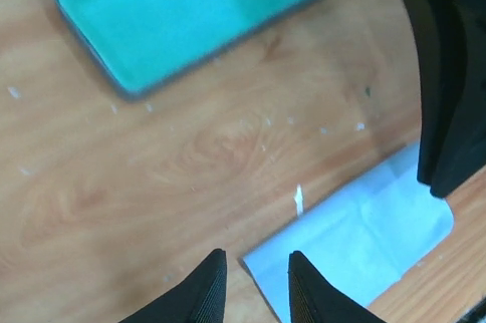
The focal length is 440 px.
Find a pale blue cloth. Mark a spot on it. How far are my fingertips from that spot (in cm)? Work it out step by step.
Where the fingertips would meet: at (254, 260), depth ~ 14.9 cm
Pale blue cloth: at (378, 226), depth ~ 26.3 cm
Ahead = object depth - fingertip depth = 26.3 - 14.9 = 11.4 cm
Right of the fingertips ~ 7.4 cm
Down from the fingertips ~ -0.6 cm
Distance = sqrt(ahead**2 + right**2 + down**2) = sqrt(11.4**2 + 7.4**2 + (-0.6)**2) = 13.6 cm
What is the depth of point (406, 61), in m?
0.292
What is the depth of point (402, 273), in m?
0.264
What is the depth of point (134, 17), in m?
0.236
